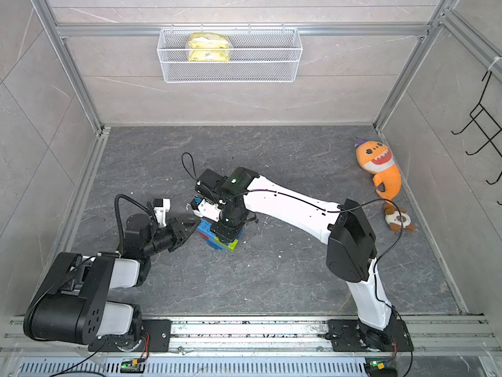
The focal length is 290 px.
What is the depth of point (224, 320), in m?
0.788
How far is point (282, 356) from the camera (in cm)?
72.7
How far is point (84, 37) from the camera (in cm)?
97.2
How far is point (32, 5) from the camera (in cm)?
85.4
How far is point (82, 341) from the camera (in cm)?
42.1
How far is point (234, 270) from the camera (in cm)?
85.8
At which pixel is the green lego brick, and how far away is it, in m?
(231, 246), 0.833 m
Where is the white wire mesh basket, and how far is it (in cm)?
(184, 55), 90.7 cm
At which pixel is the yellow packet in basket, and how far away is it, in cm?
(197, 40), 88.2 cm
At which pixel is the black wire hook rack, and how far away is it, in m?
(479, 115), 0.773 m
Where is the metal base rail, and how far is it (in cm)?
(166, 347), 73.3 cm
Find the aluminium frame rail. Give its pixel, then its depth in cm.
(59, 26), 93.0 cm
